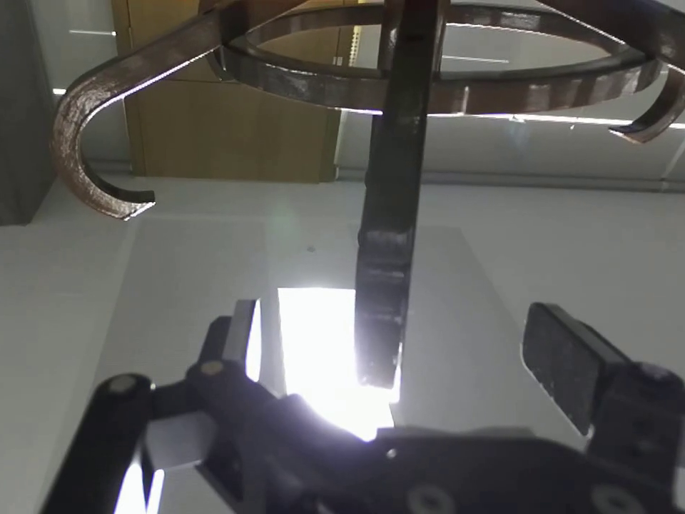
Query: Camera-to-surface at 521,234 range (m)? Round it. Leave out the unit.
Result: 2.5
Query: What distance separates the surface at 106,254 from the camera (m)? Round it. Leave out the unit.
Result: 2.0
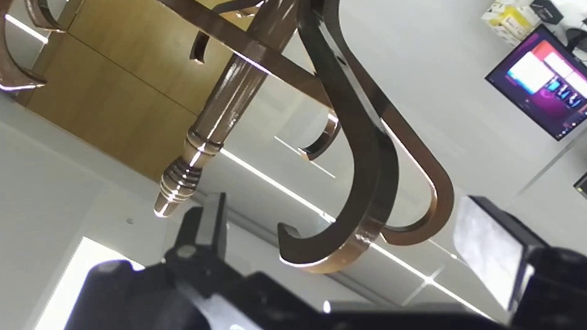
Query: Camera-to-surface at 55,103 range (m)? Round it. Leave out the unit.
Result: 2.3
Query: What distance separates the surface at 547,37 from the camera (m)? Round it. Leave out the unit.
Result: 2.3
